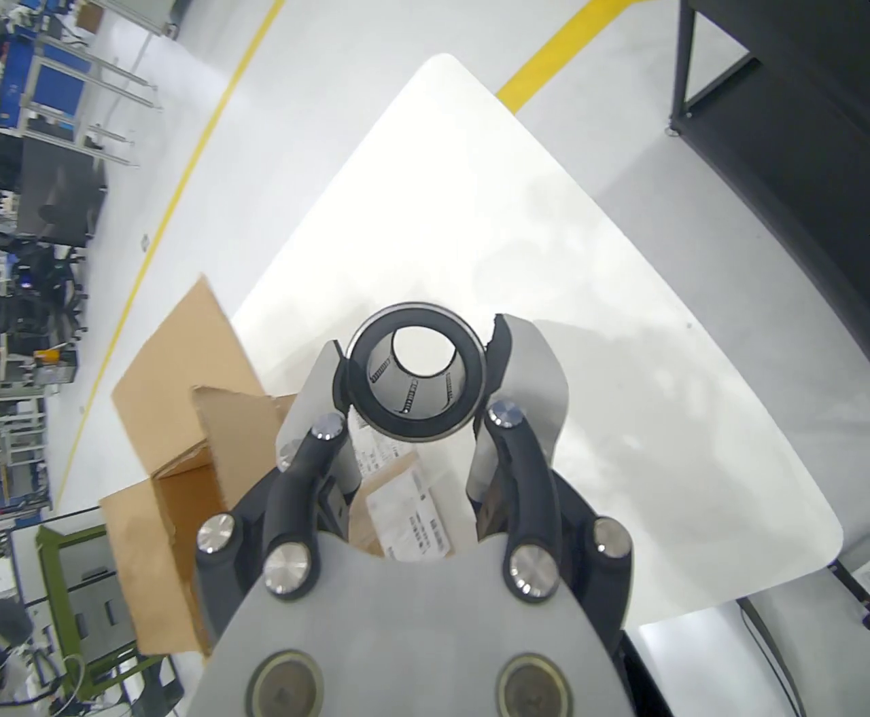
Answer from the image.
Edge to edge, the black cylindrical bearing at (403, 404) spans 1.9 inches.
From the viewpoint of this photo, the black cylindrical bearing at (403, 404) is 4.7 inches away.
